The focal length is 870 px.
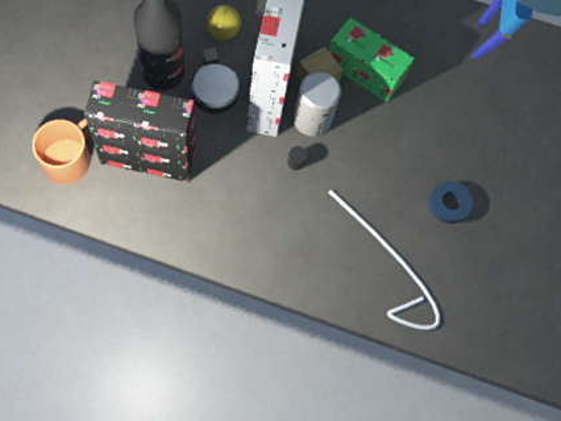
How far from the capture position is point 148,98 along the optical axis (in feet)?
4.198

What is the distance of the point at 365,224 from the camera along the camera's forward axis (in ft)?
4.799

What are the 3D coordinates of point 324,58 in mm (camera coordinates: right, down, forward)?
(76, -261, 1498)

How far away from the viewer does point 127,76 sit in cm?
151.7

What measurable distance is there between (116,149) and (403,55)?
1.664 ft

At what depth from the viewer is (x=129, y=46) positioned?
153.6 centimetres

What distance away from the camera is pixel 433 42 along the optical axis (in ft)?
5.196

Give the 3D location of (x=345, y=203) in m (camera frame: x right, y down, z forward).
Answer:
(0.108, -0.013, 1.472)

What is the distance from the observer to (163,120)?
1271mm

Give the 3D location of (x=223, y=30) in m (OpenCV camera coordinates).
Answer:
(-0.100, -0.314, 1.509)

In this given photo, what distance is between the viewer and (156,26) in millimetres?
1320

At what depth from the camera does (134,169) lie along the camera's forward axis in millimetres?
1454

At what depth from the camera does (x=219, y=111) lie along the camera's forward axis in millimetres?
1494
